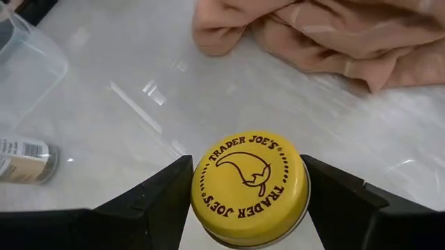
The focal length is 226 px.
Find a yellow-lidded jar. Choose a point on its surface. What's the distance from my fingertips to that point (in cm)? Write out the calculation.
Where the fingertips would meet: at (249, 164), depth ≈ 10.9 cm
Yellow-lidded jar: at (251, 186), depth ≈ 8.3 cm
Ahead = object depth − fingertip depth = 8.3 − 10.9 = -2.6 cm
Right of the fingertips ≈ -0.2 cm
Down from the fingertips ≈ 0.4 cm
Distance = √(ahead² + right² + down²) = √((-2.6)² + (-0.2)² + 0.4²) = 2.6 cm
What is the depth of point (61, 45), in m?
0.409
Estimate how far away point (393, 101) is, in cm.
20.0
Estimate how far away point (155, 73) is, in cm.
30.6
